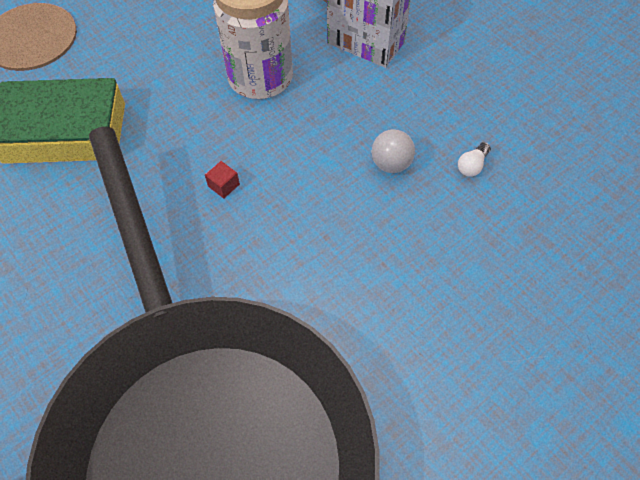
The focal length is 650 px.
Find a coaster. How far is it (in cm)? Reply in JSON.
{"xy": [35, 36], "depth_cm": 69.8}
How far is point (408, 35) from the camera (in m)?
0.697
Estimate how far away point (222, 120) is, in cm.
64.3
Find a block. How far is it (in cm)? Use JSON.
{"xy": [222, 179], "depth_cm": 58.2}
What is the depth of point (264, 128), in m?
0.637
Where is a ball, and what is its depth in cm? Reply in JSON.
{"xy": [393, 151], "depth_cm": 57.7}
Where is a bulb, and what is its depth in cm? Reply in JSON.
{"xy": [473, 160], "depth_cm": 58.8}
